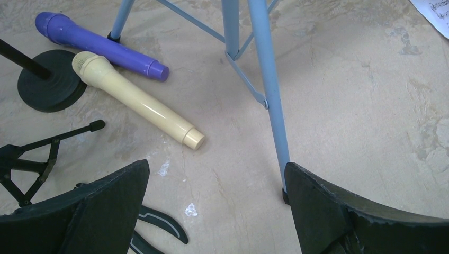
> Quick one, camera's view: which side of the purple microphone @ (55, 26) is farther from the gripper, right or left?
Left
> Pushing the round-base holder @ (48, 94) from its left side in the image, would it travel toward the middle or the edge of the photo?
The middle
> Scanning sideways across the image, starting from which edge, left or right, would the round-base holder @ (48, 94) turn up sooner?
Left
